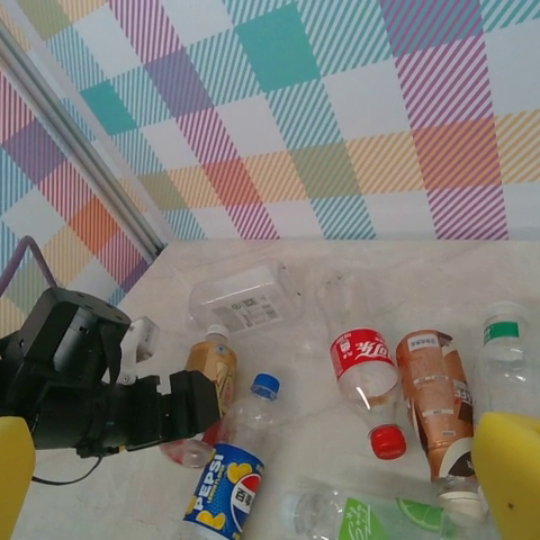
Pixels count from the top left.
Filling the blank in 'the Coca-Cola bottle near (362,360) is to the ___ of the white-capped bottle near (500,331)', which word makes it true, right or left?
left

Suppose a toy car drives from the Coca-Cola bottle near (362,360) straight to the photo's right side. Does it have to cross the middle of the photo?
no

Coming at the white-capped bottle near (500,331) from the side opposite the lime-labelled bottle near (362,521): is that the left or right in the camera image?
right

